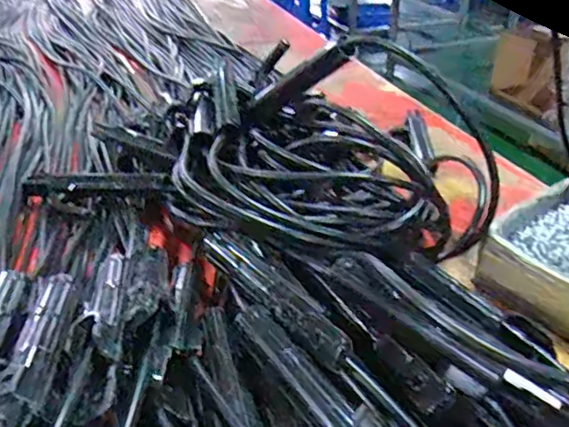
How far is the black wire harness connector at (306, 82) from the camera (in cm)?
64.9
